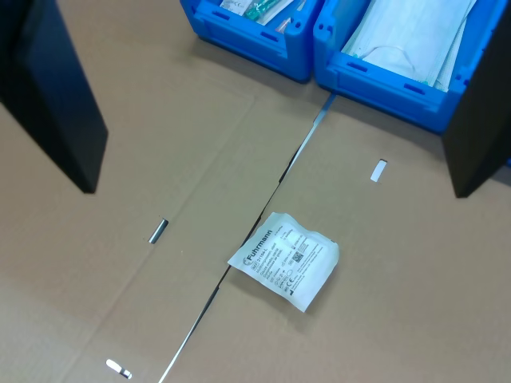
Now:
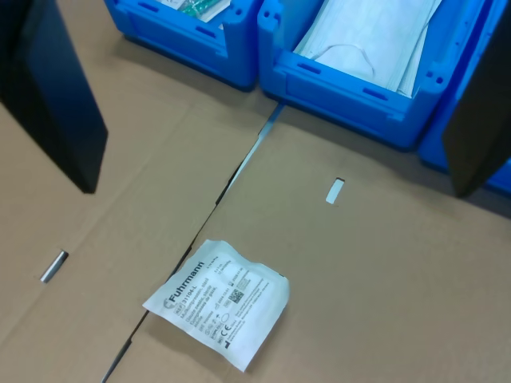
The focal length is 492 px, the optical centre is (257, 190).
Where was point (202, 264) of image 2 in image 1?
[270, 232]
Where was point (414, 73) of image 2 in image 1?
[452, 63]
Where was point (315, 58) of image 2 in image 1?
[363, 57]
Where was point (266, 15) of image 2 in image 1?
[320, 27]
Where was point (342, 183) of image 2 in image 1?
[385, 164]
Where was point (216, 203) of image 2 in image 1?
[279, 181]
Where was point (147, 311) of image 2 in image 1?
[229, 266]
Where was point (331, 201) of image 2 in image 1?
[375, 179]
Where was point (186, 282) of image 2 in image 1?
[259, 246]
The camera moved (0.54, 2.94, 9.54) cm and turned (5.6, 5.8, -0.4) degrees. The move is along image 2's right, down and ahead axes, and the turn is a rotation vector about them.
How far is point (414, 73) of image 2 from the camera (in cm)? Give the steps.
Match in image 1: (452, 63)
Lens distortion: small
Without the rotation = (452, 63) rotated by (-5.6, -5.8, 0.4) degrees = (394, 118)
Parallax in y = 118 - 73 = 45 px
Pixels from centre = 118 - 190 = -72 px
Depth = (focal length · move down - pixels from centre · move ahead) / parallax = (492 · 2.94 - (-72) · 9.54) / 45 = (1446.48 - (-686.88)) / 45 = 2133.36 / 45 = 47.4 cm
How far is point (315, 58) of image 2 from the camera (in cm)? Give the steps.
Match in image 1: (363, 57)
Lens distortion: small
Without the rotation = (363, 57) rotated by (-5.6, -5.8, 0.4) degrees = (311, 110)
Parallax in y = 110 - 58 = 52 px
Pixels from centre = 110 - 190 = -80 px
Depth = (focal length · move down - pixels from centre · move ahead) / parallax = (492 · 2.94 - (-80) · 9.54) / 52 = (1446.48 - (-763.2)) / 52 = 2209.68 / 52 = 42.5 cm
